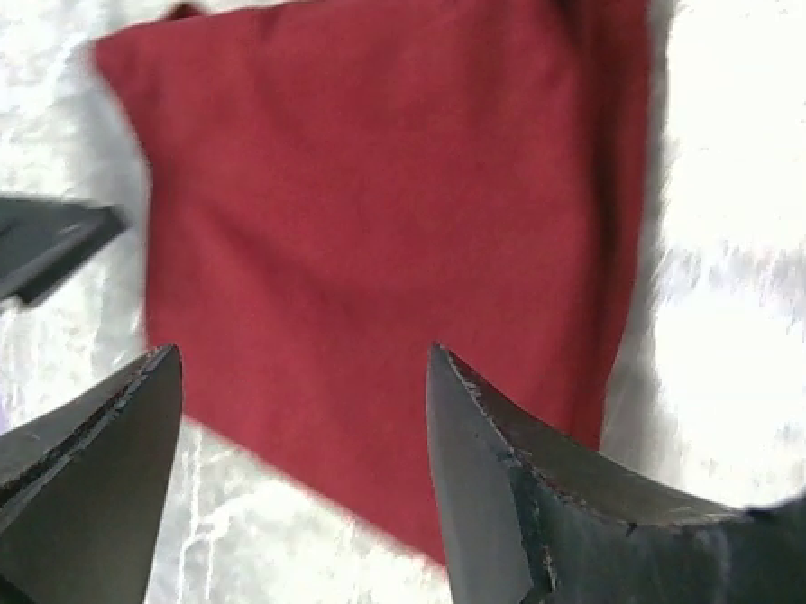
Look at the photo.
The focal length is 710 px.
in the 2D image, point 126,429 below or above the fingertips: below
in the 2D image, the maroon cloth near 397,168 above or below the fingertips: above
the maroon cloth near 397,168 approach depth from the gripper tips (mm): 105
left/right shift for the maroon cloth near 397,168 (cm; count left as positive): -2.9
